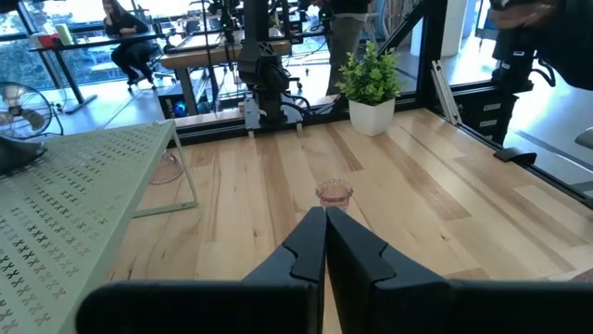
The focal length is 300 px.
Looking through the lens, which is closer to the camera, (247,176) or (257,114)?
(247,176)

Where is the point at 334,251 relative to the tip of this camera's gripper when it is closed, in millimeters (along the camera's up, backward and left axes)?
(-4, 23, 0)

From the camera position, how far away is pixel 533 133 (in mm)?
2394

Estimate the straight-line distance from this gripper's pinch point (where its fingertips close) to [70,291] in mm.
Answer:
167

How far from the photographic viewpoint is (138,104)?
12.208 feet

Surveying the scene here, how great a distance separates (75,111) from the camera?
3712 millimetres

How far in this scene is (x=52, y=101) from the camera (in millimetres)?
3590

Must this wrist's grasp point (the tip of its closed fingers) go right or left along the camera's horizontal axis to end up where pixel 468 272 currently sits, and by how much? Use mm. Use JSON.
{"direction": "right", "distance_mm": 174}

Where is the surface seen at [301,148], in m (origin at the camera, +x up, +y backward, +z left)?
(0.044, -0.614, -0.006)

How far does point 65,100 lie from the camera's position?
12.284 ft

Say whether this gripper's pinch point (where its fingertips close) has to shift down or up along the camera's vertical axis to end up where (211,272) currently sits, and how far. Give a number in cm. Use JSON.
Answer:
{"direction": "down", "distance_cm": 10.2}

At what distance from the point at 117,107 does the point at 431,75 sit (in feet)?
13.177

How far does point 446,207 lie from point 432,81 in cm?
39.3

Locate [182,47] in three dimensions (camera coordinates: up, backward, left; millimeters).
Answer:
(779, -1895, 740)

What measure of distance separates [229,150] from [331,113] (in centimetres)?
25.1

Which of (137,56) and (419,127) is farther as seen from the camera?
(137,56)

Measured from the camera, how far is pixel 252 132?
0.676 metres

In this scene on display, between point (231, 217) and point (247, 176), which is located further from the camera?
point (247, 176)

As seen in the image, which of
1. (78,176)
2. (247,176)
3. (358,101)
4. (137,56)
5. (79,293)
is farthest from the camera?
(137,56)

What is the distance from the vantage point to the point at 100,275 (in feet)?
0.648

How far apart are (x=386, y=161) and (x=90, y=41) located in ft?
13.943

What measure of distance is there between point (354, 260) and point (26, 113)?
4.209 meters

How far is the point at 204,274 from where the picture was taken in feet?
1.166

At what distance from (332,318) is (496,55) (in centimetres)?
79.3

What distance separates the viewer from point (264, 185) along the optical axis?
509 millimetres

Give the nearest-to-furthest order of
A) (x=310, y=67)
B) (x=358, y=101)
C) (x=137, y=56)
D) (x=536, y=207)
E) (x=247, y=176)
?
(x=536, y=207) < (x=247, y=176) < (x=358, y=101) < (x=310, y=67) < (x=137, y=56)

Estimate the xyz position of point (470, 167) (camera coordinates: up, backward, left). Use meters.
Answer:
(0.005, -0.495, -0.285)
